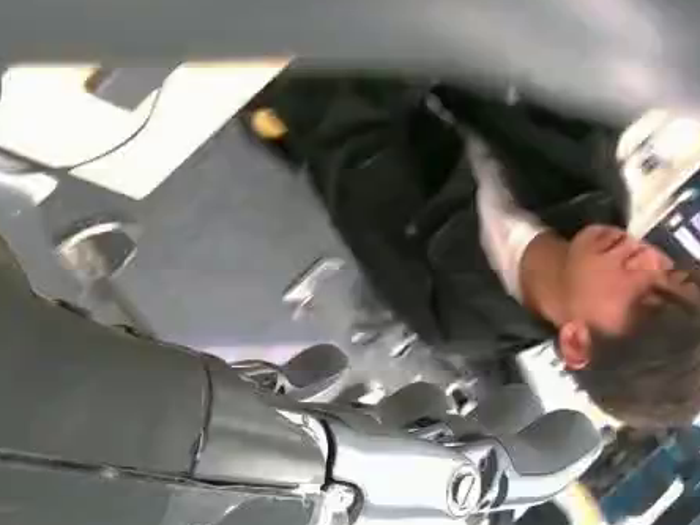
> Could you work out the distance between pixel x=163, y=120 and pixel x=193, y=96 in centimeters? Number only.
3.4
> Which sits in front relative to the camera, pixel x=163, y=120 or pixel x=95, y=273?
pixel x=163, y=120
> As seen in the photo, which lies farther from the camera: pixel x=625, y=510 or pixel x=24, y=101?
pixel x=625, y=510
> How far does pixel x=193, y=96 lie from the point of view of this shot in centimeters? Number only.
63.9
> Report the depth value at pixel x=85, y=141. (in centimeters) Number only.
60.1
